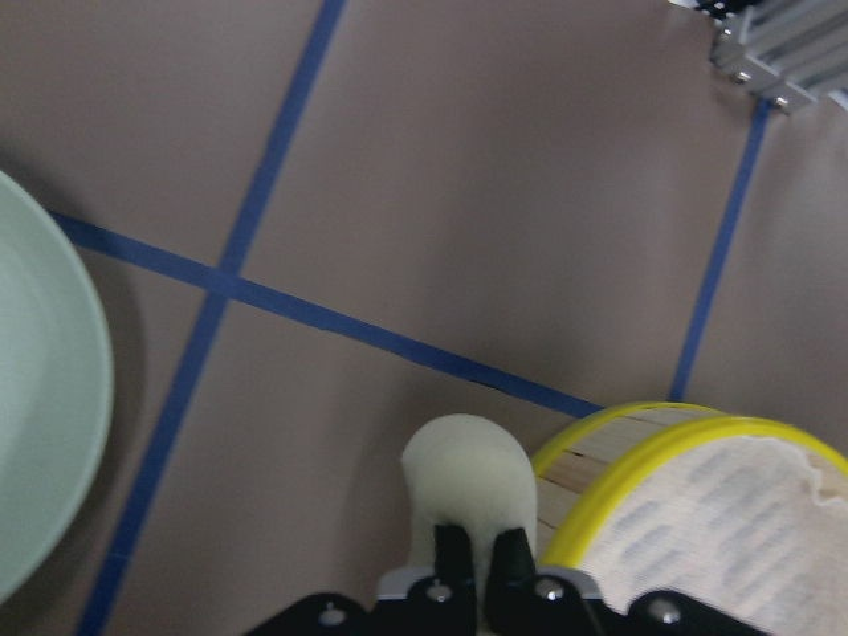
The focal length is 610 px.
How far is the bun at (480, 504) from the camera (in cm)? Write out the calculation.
Actual size ~ 3.5 cm
Endpoints: (411, 509), (537, 500)
Apparent size = sqrt((537 - 411)**2 + (509 - 500)**2) = 126 px
Distance = focal length * actual size / apparent size = 610 * 3.5 / 126 = 16.9 cm
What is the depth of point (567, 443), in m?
0.300
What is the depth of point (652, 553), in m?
0.296
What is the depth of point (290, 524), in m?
0.268
